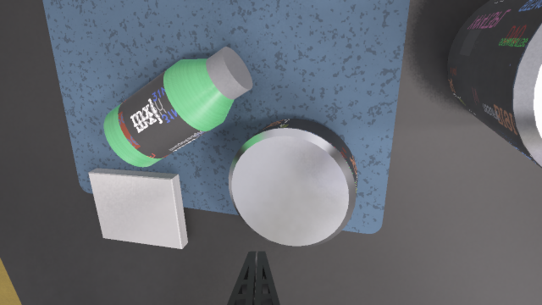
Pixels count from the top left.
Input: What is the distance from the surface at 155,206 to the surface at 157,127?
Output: around 9.3 centimetres
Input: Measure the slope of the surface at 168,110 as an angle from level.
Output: around 3 deg
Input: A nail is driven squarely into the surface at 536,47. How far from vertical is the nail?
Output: around 45 deg
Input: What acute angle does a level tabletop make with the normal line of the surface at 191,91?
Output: around 60 deg
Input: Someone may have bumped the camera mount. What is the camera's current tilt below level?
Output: around 66 deg
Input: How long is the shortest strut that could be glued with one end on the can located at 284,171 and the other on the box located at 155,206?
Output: around 5.8 centimetres
